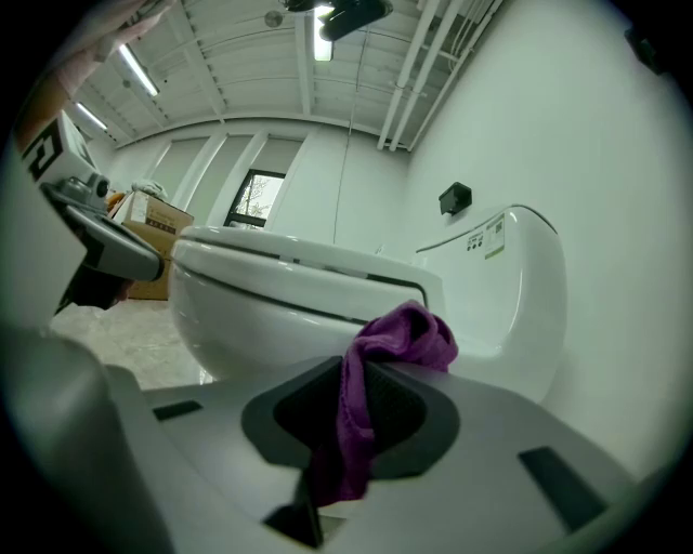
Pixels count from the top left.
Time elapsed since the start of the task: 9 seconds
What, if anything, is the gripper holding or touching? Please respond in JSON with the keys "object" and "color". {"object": "cloth", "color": "purple"}
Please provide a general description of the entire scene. The photo is a wide-angle view from a gripper in a white-walled room, with a white toilet standing directly ahead. A second device and a cardboard box are visible on the left, and a window can be seen in the background. Overhead, there are lights and exposed pipes along a white ceiling.
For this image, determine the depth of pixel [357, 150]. 1982 mm.
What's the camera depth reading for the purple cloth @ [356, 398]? 96 mm.
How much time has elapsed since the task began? Nine seconds (9 s) have elapsed since the task began.
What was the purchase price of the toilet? This cannot be determined from the photo.
